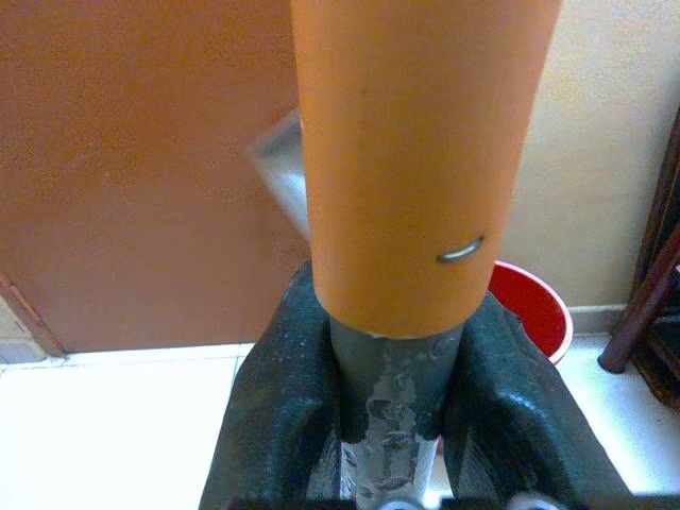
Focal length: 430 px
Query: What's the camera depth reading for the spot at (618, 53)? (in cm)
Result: 63 centimetres.
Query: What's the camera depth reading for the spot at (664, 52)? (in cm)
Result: 63 centimetres.
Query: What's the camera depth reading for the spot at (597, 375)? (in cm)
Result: 91 centimetres.
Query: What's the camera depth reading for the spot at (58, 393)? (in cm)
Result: 93 centimetres.
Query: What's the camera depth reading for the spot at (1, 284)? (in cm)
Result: 88 centimetres.
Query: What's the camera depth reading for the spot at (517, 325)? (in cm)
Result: 7 centimetres.
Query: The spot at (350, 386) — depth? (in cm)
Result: 7 centimetres.
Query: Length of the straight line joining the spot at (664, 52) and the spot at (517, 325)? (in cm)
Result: 78 centimetres.
